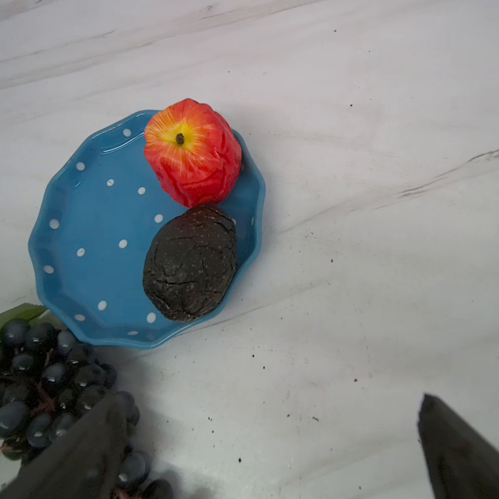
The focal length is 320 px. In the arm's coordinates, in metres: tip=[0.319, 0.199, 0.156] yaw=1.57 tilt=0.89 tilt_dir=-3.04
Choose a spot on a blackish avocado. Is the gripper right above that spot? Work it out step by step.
Blackish avocado: pixel (189, 271)
Where the gripper would land: (297, 405)
Gap right in the picture ≈ -0.062 m
Gap up in the picture ≈ 0.071 m
Picture right, in the arm's axes = (cos(yaw), sin(yaw)) = (cos(1.57), sin(1.57)) = (0.001, 1.000)
Picture up, in the arm's axes = (-sin(yaw), cos(yaw)) = (-1.000, 0.001)
Move = gap right × picture right + gap up × picture up = -0.062 × (0.001, 1.000) + 0.071 × (-1.000, 0.001) = (-0.071, -0.062) m
Target = tip + move = (0.319, 0.199) + (-0.071, -0.062) = (0.248, 0.137) m
Distance to move = √((-0.071)² + (-0.062)²) = 0.094 m
Lined up (within 0.02 m)? 0.094 ≥ 0.02, so no
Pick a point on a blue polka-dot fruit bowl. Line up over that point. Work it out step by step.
Blue polka-dot fruit bowl: pixel (108, 207)
Where the gripper would land: (297, 405)
Gap right in the picture ≈ -0.162 m
Gap up in the picture ≈ 0.146 m
Picture right, in the arm's axes = (cos(yaw), sin(yaw)) = (cos(1.57), sin(1.57)) = (0.001, 1.000)
Picture up, in the arm's axes = (-sin(yaw), cos(yaw)) = (-1.000, 0.001)
Move = gap right × picture right + gap up × picture up = -0.162 × (0.001, 1.000) + 0.146 × (-1.000, 0.001) = (-0.146, -0.162) m
Target = tip + move = (0.319, 0.199) + (-0.146, -0.162) = (0.173, 0.037) m
Distance to move = √((-0.146)² + (-0.162)²) = 0.218 m
Lined up before moving (within 0.02 m)? 0.218 ≥ 0.02, so no
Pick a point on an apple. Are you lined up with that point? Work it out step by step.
Apple: pixel (192, 146)
Where the gripper would land: (297, 405)
Gap right in the picture ≈ -0.063 m
Gap up in the picture ≈ 0.147 m
Picture right, in the arm's axes = (cos(yaw), sin(yaw)) = (cos(1.57), sin(1.57)) = (0.001, 1.000)
Picture up, in the arm's axes = (-sin(yaw), cos(yaw)) = (-1.000, 0.001)
Move = gap right × picture right + gap up × picture up = -0.063 × (0.001, 1.000) + 0.147 × (-1.000, 0.001) = (-0.147, -0.063) m
Target = tip + move = (0.319, 0.199) + (-0.147, -0.063) = (0.172, 0.136) m
Distance to move = √((-0.147)² + (-0.063)²) = 0.160 m
Lined up (within 0.02 m)? 0.160 ≥ 0.02, so no
